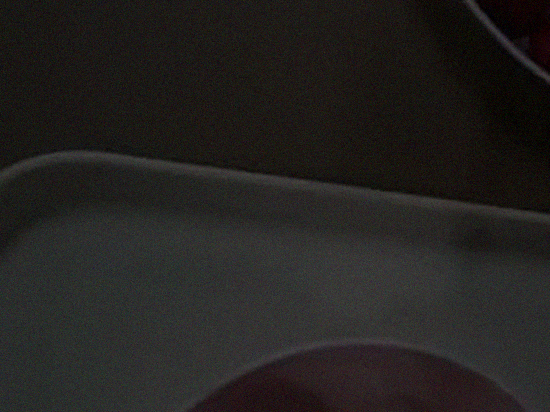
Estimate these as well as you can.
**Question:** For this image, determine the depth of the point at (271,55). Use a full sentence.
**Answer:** The estimated depth of the point at (271,55) from the camera is 23.1 cm.

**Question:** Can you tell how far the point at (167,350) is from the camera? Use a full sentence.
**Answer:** The picture puts the point at (167,350) at a depth of 22.3 cm.

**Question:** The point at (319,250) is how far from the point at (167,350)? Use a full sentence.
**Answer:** Measured in 3D, the distance from the point at (167,350) to the point at (319,250) is 4.9 cm.

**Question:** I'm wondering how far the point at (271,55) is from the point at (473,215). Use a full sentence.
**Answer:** The real-world distance between the point at (473,215) and the point at (271,55) is approximately 7.0 cm.

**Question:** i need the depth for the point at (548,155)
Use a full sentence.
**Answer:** The depth of the point at (548,155) is 23.6 cm.

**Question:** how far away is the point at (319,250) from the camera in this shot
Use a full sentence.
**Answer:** From the viewpoint of this photo, the point at (319,250) is 22.8 cm away.

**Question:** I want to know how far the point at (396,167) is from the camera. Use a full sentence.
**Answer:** The distance from the camera to the point at (396,167) is 23.2 cm.

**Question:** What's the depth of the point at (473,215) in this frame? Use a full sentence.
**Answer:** The point at (473,215) sits 22.5 cm from the camera.

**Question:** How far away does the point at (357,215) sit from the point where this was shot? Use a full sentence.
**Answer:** In this image, the depth of the point at (357,215) is roughly 22.6 cm.

